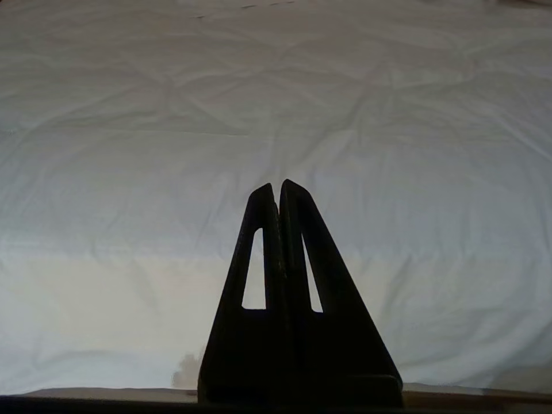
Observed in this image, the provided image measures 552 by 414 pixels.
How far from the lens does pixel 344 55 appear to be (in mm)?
601

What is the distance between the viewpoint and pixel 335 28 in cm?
69.0

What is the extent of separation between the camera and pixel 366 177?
15.03 inches

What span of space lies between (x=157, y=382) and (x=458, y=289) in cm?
34.4

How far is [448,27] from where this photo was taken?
0.686 metres

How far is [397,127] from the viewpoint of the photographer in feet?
1.444

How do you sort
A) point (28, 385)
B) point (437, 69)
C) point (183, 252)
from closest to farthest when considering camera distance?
point (183, 252) → point (28, 385) → point (437, 69)

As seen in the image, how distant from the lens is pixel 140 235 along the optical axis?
0.345 metres

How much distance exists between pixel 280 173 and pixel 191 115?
0.156 meters

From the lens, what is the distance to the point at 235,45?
63.2 cm

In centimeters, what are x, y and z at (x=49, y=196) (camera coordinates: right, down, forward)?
(-23.2, -1.1, 36.2)

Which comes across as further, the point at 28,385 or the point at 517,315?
the point at 28,385

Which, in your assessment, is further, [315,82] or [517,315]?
[315,82]

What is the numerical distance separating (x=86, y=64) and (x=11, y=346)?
419 mm

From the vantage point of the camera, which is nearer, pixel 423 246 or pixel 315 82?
pixel 423 246

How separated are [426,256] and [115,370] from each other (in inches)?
14.68

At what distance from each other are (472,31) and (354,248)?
541 mm

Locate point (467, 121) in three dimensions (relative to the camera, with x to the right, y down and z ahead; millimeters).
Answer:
(223, -100, 455)

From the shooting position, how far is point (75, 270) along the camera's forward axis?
35.1 centimetres

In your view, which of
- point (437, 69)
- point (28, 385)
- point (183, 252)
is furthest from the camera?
point (437, 69)

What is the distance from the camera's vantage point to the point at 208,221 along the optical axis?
0.350m

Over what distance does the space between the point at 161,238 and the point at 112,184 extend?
8.4cm

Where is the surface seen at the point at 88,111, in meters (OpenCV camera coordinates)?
(-0.240, -0.122, 0.458)
